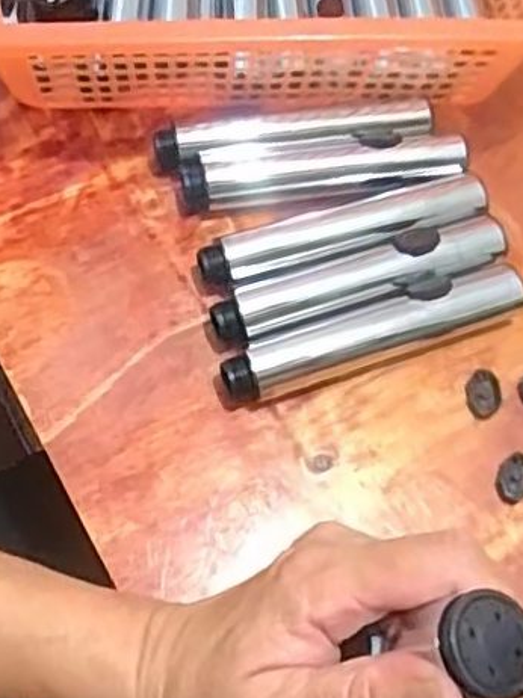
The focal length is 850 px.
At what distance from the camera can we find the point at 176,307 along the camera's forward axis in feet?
1.391

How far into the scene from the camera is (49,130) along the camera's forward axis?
466mm

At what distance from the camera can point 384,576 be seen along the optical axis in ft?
0.814

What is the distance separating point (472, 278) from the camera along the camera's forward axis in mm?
418

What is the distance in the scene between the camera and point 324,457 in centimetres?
39.9

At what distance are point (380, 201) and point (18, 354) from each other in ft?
0.646

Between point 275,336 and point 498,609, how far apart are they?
19.2cm

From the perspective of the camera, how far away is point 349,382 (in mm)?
412

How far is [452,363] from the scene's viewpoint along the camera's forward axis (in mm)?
425

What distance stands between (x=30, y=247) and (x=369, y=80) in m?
0.201

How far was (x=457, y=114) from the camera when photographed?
475 mm

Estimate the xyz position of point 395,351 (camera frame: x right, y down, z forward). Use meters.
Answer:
(0.063, 0.000, 0.412)

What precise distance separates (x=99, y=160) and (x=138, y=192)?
1.19 inches

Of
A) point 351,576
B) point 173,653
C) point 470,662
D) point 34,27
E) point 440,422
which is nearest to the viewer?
point 470,662

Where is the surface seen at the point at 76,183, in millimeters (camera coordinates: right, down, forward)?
(-101, -90, 447)

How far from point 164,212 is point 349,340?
12.4 centimetres

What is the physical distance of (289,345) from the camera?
1.302 ft

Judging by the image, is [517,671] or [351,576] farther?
[351,576]

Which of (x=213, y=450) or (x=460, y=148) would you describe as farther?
(x=460, y=148)

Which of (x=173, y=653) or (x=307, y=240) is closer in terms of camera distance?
(x=173, y=653)

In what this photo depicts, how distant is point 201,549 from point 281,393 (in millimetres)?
78

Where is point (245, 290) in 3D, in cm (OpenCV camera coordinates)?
(-0.8, -2.9, 40.7)

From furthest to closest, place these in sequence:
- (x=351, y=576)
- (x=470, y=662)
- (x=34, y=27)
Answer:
(x=34, y=27) → (x=351, y=576) → (x=470, y=662)
